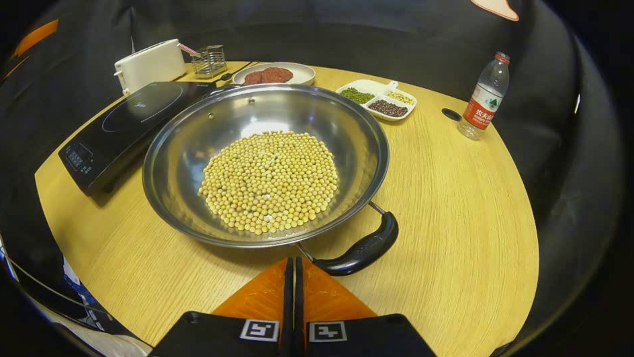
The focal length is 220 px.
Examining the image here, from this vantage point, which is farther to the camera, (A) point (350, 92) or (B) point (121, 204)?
(A) point (350, 92)

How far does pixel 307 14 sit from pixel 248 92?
1.545ft

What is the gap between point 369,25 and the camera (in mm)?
468

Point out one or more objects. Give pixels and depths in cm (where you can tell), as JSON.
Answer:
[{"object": "wide steel pot", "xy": [184, 140]}, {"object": "small glass holder", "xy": [209, 61]}, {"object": "water bottle", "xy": [485, 96]}, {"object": "black induction cooktop", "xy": [127, 123], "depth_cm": 26.6}, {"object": "white appliance", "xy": [150, 65], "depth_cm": 39.4}, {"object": "wooden table", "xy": [459, 207], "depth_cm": 26.1}]

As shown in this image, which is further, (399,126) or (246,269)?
(399,126)

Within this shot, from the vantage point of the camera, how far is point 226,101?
28.4 centimetres

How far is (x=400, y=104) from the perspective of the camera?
0.422m

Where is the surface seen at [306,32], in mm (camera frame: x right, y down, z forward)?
(-22, -521, 537)

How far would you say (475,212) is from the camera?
253 mm

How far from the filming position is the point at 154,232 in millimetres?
201

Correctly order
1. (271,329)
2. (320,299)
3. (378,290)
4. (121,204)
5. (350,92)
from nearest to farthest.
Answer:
(271,329) → (320,299) → (378,290) → (121,204) → (350,92)

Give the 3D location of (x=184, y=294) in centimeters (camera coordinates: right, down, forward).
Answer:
(-13.1, 13.7, 16.0)

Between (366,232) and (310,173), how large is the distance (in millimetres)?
104

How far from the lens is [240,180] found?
254 mm

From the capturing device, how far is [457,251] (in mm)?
213

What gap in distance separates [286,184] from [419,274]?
0.642 ft

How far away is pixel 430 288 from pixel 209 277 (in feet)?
0.770

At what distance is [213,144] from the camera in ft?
0.924
